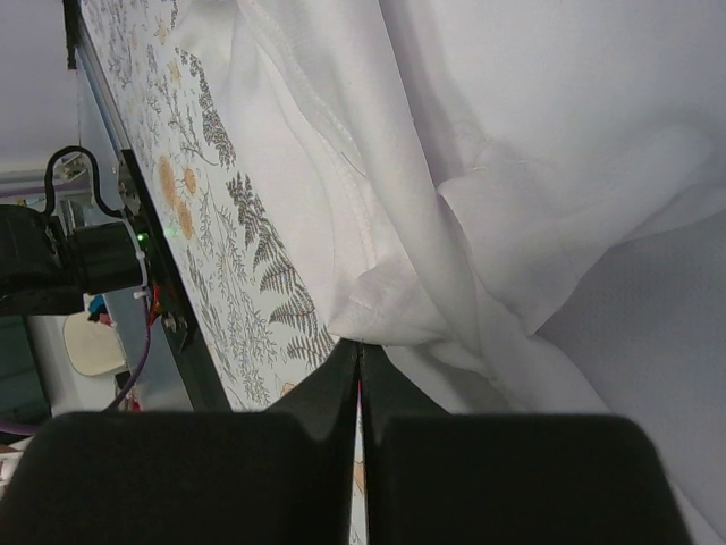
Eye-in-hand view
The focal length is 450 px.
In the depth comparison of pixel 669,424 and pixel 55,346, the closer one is pixel 669,424.
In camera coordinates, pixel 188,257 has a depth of fourteen inches.
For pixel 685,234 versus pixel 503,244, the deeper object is pixel 503,244.
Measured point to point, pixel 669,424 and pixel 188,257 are thirteen inches apart.
